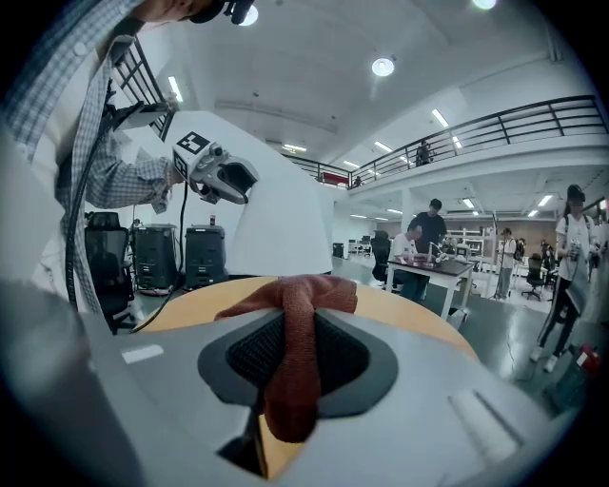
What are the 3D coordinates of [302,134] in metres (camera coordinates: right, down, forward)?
(-0.001, -4.488, 5.354)

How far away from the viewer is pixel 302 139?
565.3 centimetres

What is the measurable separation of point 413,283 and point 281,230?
6.408ft

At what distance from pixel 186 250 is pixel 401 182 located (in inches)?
176.71

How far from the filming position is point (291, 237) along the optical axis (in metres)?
0.207

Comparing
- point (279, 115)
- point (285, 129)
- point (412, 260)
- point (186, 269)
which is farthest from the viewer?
point (285, 129)

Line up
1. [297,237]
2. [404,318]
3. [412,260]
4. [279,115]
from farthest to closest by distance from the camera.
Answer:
[279,115] → [412,260] → [404,318] → [297,237]

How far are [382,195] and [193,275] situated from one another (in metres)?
4.673

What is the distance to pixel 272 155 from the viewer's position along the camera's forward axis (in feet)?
8.555

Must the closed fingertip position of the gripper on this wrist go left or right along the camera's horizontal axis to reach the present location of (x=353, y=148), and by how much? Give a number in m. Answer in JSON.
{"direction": "right", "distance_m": 2.096}

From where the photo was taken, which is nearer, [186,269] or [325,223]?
[186,269]

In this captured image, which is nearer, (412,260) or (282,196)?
(282,196)

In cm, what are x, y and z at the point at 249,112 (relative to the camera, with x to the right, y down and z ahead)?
(-194.0, -470.2, 412.2)

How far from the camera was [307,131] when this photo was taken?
5.125 metres

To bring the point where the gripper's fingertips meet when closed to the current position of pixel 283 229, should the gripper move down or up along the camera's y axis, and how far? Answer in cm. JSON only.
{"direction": "up", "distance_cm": 6.7}

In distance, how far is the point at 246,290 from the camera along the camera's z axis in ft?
1.983

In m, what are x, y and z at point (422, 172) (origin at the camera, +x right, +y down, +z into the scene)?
(2.596, -1.436, 2.384)

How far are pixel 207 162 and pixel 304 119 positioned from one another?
6.099 m

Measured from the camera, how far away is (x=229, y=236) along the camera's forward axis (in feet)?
7.496

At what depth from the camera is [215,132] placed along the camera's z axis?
6.999 ft

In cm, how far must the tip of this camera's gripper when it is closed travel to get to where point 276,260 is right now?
9.6

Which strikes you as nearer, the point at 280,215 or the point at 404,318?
the point at 280,215

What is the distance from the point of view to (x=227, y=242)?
2.273 m

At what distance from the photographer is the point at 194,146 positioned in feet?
0.738

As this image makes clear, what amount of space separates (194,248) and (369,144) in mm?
6509

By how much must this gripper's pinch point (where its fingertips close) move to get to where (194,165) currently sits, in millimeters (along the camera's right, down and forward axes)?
(-198, -193, 112)

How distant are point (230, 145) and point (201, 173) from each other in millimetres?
2871
